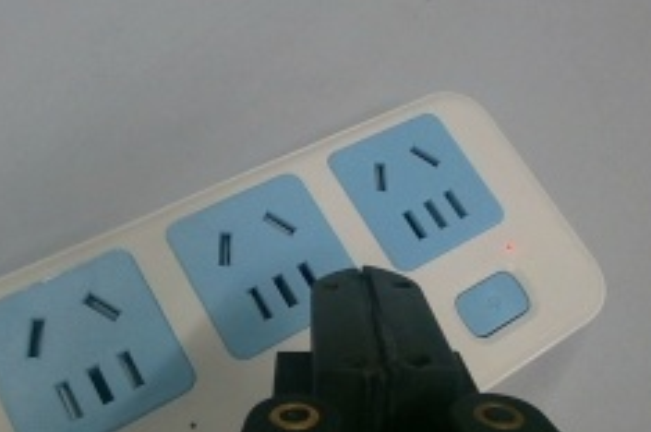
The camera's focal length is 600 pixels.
What's the as-the-crow-flies distance from the power strip at [134, 350] to the blue switch button at [491, 306]?
1. 36.5 cm 2. 8.0 cm 3. 3.8 cm 4. 17.1 cm
2
need width of the blue switch button
1.1 cm
